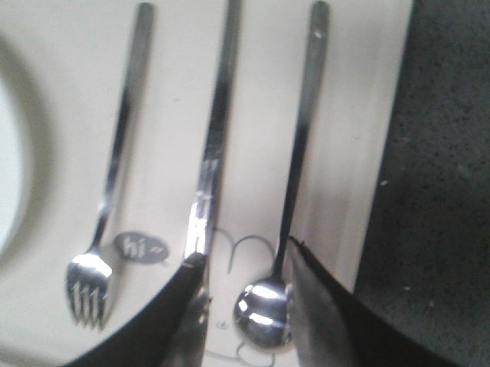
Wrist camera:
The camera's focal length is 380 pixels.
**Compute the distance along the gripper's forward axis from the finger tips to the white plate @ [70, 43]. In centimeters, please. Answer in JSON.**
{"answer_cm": 12}

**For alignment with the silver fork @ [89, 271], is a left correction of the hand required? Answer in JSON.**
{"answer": true}

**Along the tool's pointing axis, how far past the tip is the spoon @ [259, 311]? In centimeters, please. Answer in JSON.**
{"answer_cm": 6}

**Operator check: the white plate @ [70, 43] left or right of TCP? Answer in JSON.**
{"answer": "left"}

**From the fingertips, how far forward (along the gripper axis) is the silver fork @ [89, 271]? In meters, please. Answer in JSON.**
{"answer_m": 0.07}

